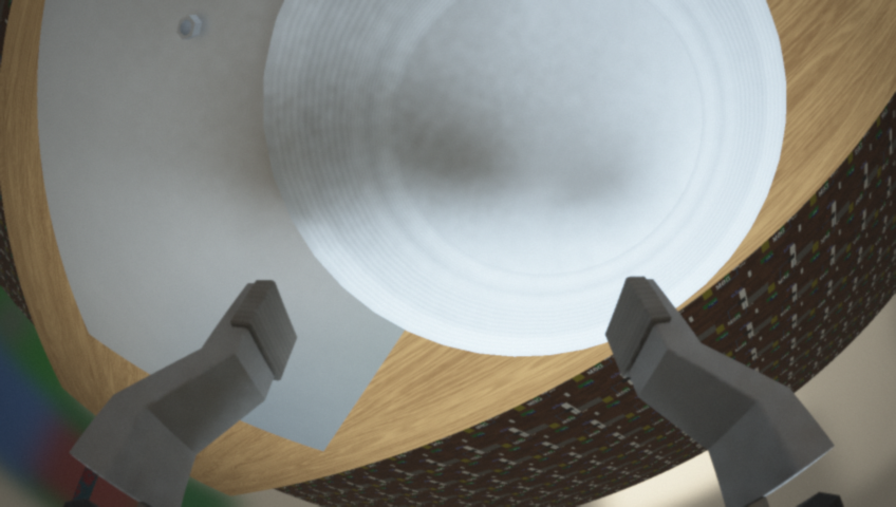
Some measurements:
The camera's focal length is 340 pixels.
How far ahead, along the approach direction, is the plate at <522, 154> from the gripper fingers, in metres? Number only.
0.061

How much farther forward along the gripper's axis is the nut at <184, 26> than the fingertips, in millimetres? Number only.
63

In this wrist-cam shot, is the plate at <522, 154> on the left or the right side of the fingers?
right

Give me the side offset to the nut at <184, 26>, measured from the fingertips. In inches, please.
left by 4.3

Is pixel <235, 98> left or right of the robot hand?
left

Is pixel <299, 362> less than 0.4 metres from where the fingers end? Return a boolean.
true

